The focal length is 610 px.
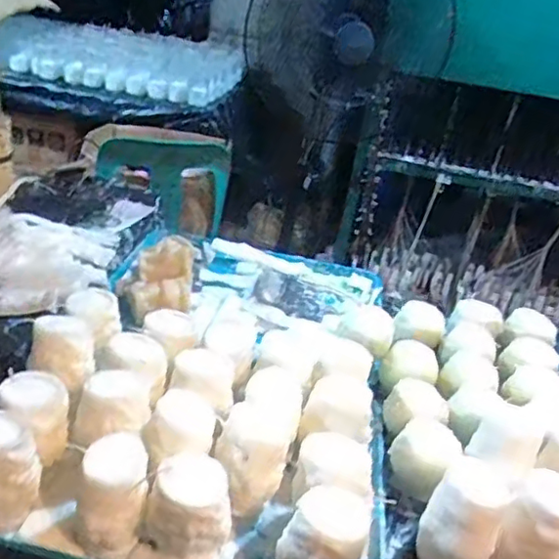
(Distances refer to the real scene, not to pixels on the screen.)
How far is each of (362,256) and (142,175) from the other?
95.5 centimetres

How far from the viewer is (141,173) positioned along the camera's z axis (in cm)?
160.3

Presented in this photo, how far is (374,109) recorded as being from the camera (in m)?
1.96

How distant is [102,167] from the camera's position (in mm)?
1613

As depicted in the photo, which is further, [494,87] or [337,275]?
[494,87]

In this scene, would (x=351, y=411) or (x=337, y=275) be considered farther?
(x=337, y=275)

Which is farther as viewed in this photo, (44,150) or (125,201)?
(44,150)

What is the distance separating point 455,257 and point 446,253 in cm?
5.2

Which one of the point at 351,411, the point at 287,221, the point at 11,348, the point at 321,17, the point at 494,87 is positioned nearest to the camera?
the point at 351,411

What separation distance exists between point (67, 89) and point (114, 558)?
5.561 feet

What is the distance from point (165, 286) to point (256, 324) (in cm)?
15.1

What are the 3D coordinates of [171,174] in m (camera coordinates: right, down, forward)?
(-0.284, -0.275, 1.590)

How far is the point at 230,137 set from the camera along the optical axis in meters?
1.98

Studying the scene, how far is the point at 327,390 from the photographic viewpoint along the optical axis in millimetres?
686

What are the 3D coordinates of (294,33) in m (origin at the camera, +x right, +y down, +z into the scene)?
(0.038, -0.654, 1.652)

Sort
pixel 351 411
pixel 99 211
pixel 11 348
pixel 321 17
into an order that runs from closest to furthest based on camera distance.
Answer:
pixel 351 411
pixel 11 348
pixel 99 211
pixel 321 17

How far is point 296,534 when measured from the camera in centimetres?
53.0

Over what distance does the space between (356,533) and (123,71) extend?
5.825ft

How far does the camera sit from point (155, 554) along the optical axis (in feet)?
1.86

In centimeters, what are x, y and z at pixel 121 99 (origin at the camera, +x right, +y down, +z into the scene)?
(-50.2, -57.2, 192.0)

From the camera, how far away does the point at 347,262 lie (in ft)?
7.45

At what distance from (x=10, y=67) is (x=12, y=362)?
154.7cm

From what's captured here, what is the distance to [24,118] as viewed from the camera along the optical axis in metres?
1.99
